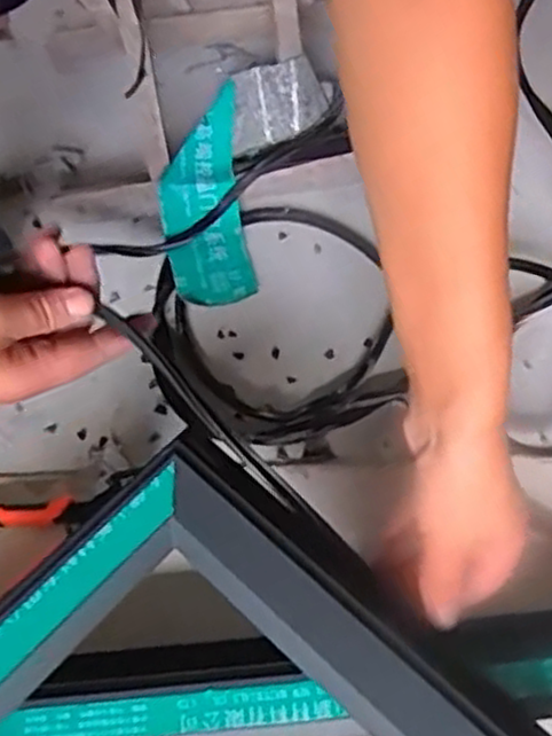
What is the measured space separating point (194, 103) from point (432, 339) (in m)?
0.524

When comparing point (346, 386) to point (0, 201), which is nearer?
point (346, 386)

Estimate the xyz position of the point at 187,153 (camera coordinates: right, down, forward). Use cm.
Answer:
(-7.4, -18.1, 67.9)

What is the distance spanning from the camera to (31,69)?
0.798 metres

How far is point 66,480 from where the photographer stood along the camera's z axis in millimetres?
596

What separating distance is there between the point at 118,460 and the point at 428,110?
36.4cm

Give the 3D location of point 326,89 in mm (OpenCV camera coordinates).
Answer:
(46, -252, 721)

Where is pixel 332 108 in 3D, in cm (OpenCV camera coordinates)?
(5.0, -23.0, 70.3)

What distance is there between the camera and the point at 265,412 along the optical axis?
60.8cm

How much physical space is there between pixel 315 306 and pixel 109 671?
12.64 inches

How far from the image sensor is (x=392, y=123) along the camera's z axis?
35.4 centimetres

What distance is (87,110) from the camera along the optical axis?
31.04 inches

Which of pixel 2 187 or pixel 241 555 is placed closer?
pixel 241 555

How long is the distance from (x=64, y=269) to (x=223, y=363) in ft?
0.649

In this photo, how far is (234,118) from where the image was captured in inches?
26.89

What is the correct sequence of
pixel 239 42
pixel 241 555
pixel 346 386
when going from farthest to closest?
pixel 239 42 → pixel 346 386 → pixel 241 555

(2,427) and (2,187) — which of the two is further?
(2,187)

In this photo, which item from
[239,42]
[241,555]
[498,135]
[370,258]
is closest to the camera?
[498,135]

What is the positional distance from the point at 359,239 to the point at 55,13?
416mm

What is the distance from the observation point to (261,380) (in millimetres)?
628

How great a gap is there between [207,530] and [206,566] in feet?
0.061

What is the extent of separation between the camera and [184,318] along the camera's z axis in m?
0.651

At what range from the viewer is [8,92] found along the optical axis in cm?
78.7
